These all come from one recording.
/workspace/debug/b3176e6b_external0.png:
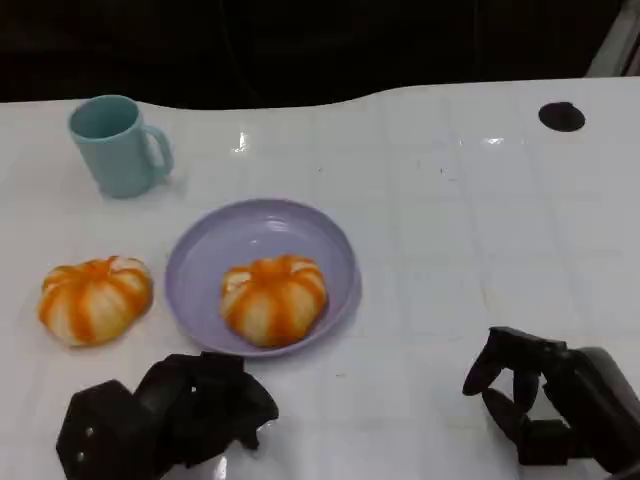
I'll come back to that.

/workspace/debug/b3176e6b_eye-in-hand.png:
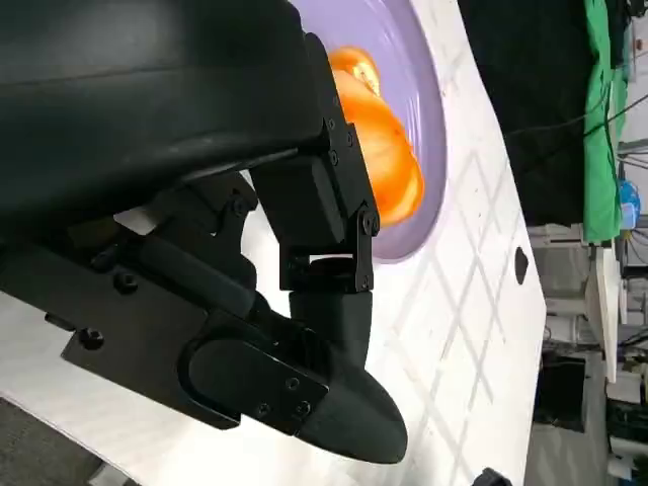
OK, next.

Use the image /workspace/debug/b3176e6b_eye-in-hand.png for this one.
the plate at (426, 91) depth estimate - 13 inches.
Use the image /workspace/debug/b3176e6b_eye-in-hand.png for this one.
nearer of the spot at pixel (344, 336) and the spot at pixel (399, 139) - The spot at pixel (344, 336).
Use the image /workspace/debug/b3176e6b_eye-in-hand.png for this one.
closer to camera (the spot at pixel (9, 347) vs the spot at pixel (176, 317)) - The spot at pixel (176, 317).
